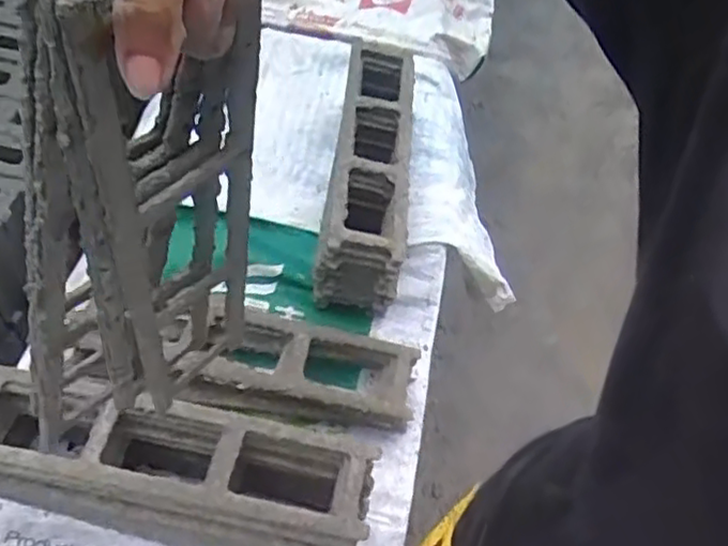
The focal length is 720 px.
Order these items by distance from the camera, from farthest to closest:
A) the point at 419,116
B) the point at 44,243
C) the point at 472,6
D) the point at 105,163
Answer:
the point at 472,6
the point at 419,116
the point at 44,243
the point at 105,163

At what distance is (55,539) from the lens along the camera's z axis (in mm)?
723

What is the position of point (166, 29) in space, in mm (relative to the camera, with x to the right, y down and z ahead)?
(-65, -80, 237)

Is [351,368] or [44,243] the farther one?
[351,368]

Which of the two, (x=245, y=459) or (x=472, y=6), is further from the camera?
(x=472, y=6)

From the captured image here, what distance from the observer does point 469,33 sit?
1.299m

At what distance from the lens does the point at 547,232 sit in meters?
1.937

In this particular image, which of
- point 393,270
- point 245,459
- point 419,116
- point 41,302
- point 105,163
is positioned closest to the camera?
point 105,163

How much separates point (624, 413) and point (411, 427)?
0.519m

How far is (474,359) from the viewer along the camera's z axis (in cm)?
168.6

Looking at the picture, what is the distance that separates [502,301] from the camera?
1067 millimetres

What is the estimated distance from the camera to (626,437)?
0.320 metres

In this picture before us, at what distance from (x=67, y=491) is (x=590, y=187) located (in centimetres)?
172.2

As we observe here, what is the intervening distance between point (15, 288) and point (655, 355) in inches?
53.09

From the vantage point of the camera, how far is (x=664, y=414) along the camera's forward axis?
296 millimetres

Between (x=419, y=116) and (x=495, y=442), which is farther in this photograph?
(x=495, y=442)

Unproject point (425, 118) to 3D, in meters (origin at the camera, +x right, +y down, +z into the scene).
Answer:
(0.096, -0.242, 1.126)

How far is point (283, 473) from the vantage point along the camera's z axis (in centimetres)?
72.0

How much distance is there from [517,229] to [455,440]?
622mm

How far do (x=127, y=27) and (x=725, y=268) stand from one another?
0.225 m

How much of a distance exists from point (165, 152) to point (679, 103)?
0.245 meters

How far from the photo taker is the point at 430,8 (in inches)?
49.93

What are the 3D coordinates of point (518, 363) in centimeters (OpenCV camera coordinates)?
(36.4, 21.3, 169.4)
